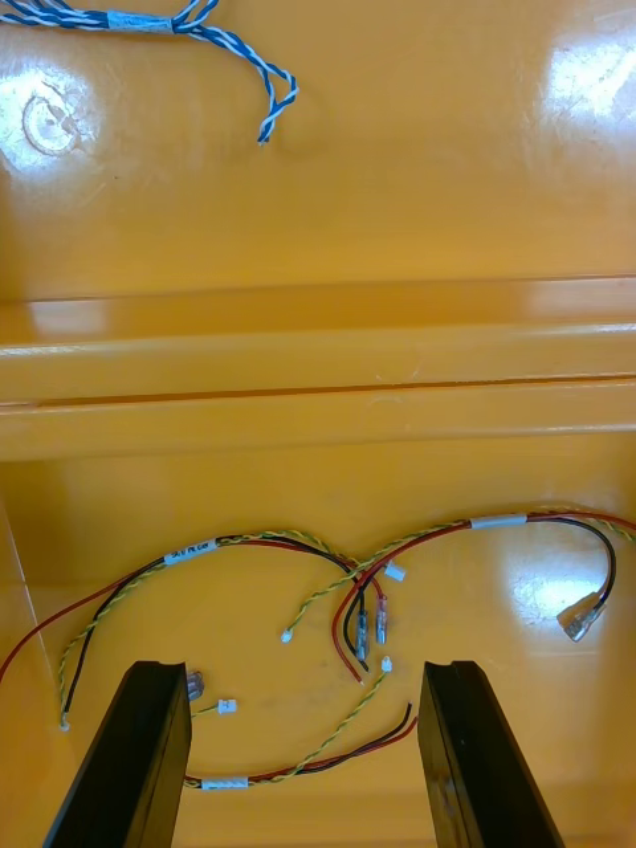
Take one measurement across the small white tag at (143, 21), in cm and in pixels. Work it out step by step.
True span ≈ 1.9 cm
Edge pixels: (107, 20), (171, 23)
Apparent span = √((171 - 107)² + (23 - 20)²) = 64 px
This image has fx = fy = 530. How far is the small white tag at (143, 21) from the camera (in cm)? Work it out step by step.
Depth = focal length × true span / apparent span = 530 × 1.9 / 64 = 15.7 cm
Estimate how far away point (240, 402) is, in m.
0.137
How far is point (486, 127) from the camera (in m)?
0.172
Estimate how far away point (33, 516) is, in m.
0.219
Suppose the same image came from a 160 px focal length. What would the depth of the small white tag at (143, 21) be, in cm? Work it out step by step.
Depth = focal length × true span / apparent span = 160 × 1.9 / 64 = 4.8 cm
